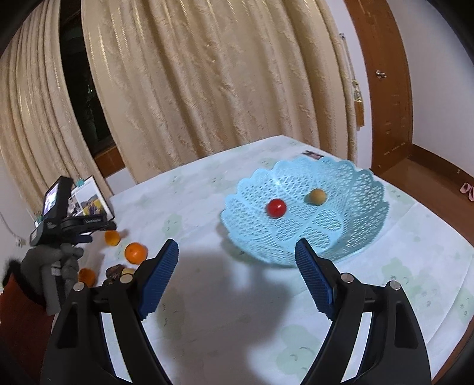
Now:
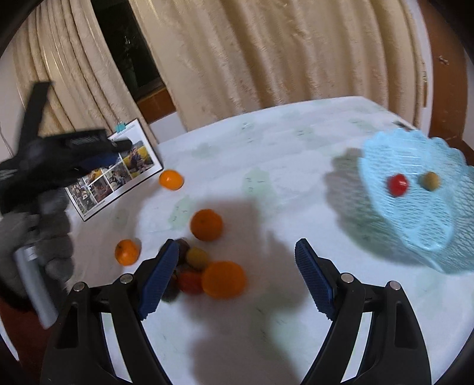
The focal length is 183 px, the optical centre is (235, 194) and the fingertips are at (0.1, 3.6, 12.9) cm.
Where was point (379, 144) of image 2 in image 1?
[259, 179]
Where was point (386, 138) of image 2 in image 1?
[269, 172]
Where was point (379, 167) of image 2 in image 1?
[260, 197]
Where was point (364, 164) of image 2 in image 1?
[237, 198]
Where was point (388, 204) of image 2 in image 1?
[265, 225]
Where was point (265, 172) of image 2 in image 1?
[179, 216]
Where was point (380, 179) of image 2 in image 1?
[260, 207]
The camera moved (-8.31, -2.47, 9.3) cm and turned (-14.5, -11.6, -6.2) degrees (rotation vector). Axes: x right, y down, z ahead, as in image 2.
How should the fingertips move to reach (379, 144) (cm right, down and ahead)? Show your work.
Match in image 1: (259, 179)
Lens distortion: too large to triangulate
Depth by eye: about 17.1 cm
Right of the camera: about 18.3 cm
Down from the camera: about -6.4 cm
From the fingertips = (right, down, depth) - fingertips = (18.3, -6.4, 17.1) - (0.1, 3.6, 12.9) = (18.2, -10.0, 4.2) cm
Is that point where the fingertips would close? no
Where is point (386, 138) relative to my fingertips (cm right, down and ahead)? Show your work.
Match in image 1: (269, 172)
Lens distortion: too large to triangulate
Depth by eye: about 17.1 cm
Right of the camera: about 20.2 cm
Down from the camera: about -7.5 cm
From the fingertips = (right, down, depth) - fingertips = (20.2, -7.5, 17.1) - (0.1, 3.6, 12.9) = (20.1, -11.1, 4.2) cm
Is that point where the fingertips would close? no
